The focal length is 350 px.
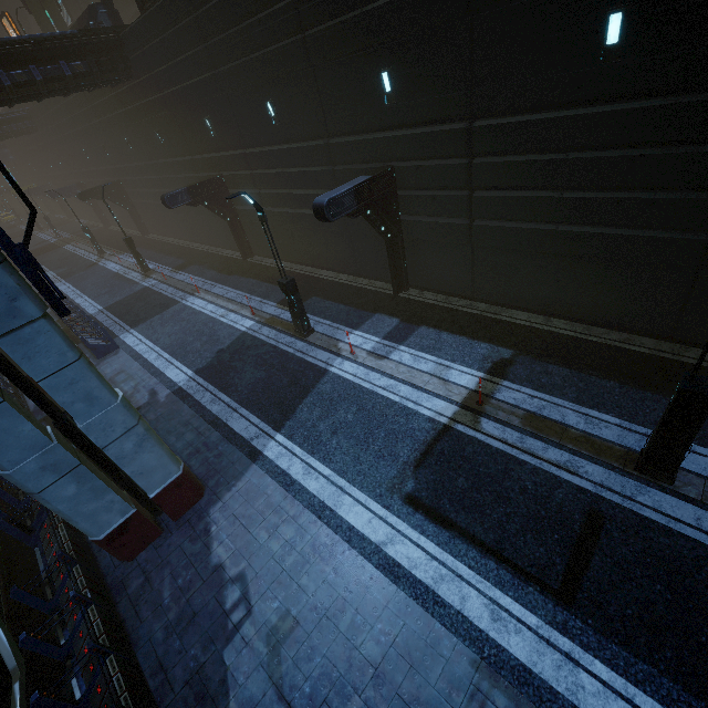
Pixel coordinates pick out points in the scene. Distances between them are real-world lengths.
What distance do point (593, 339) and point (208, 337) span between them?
48.1 feet

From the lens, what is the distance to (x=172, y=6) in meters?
15.1

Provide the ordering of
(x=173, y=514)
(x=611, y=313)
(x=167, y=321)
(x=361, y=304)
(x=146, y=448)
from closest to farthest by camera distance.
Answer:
1. (x=146, y=448)
2. (x=173, y=514)
3. (x=611, y=313)
4. (x=361, y=304)
5. (x=167, y=321)

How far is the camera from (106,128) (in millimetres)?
26734

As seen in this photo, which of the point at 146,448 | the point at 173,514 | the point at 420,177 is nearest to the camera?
the point at 146,448

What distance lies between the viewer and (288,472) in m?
9.28

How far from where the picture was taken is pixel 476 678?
218 inches

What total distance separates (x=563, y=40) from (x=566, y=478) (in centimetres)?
982

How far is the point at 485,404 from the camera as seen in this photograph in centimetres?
966

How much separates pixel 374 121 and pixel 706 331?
38.6 feet

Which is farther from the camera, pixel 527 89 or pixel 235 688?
pixel 527 89

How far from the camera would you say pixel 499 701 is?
529 centimetres

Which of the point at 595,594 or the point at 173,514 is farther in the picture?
the point at 173,514

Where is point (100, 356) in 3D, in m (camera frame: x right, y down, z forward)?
(-11.73, 0.13, 16.36)

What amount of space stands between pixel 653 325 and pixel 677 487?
5167 mm

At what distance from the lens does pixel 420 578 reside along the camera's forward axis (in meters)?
6.77

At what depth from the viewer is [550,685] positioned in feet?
17.4

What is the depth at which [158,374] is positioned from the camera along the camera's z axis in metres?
14.3

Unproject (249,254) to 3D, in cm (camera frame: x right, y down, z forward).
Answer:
(-671, -635, 2272)

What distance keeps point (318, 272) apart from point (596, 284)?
12530mm

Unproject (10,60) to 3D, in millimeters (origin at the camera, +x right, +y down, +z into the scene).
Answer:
(-15737, -13456, 16219)

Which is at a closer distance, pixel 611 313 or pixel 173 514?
pixel 173 514

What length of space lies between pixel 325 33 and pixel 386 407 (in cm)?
1204
